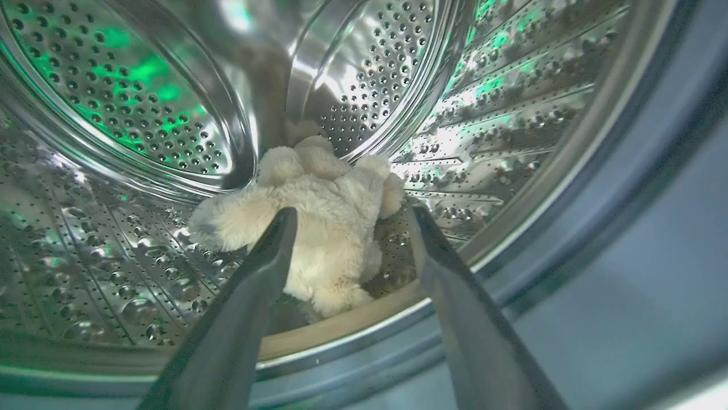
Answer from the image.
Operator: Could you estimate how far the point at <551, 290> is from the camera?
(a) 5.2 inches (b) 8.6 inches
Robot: a
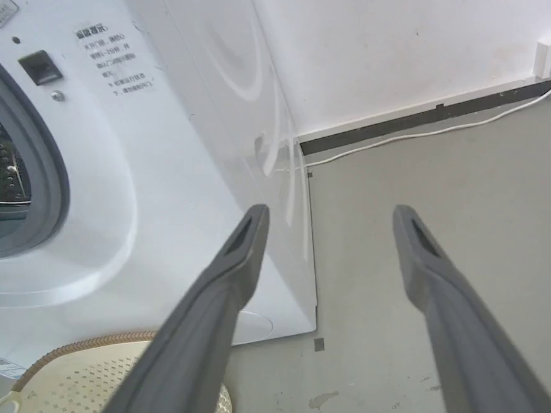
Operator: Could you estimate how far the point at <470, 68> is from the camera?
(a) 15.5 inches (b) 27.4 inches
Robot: b
